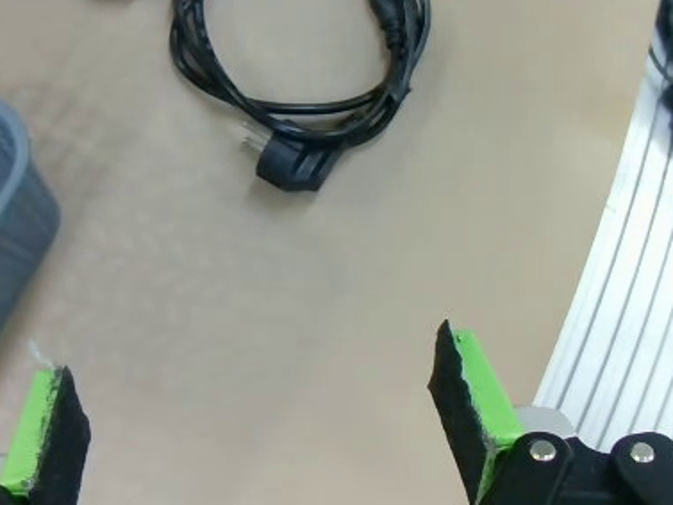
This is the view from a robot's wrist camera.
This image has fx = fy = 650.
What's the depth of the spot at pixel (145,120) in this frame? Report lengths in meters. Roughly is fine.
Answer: 0.36
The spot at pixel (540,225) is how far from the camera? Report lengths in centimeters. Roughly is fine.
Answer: 41
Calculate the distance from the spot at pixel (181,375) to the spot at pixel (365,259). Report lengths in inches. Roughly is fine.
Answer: 5
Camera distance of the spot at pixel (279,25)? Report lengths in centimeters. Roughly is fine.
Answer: 38
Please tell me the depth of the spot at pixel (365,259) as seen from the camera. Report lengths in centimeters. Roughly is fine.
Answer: 38
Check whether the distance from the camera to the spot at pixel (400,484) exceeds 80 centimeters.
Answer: no
